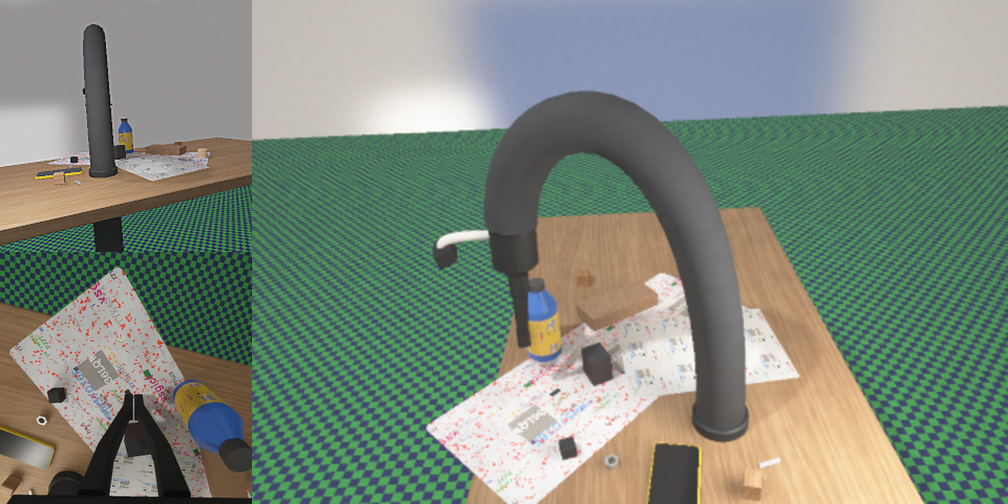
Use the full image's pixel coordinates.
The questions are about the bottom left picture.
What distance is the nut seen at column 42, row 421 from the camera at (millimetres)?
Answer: It's about 330 millimetres away.
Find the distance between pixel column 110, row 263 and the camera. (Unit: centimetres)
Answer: I'd estimate 99.0 centimetres.
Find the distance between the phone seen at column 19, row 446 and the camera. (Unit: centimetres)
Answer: I'd say 34.9 centimetres.
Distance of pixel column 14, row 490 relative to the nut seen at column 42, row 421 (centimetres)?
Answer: ~19.8 centimetres
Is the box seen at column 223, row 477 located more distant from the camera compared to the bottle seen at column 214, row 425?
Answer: Yes
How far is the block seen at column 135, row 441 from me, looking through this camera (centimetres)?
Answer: Approximately 27.4 centimetres.
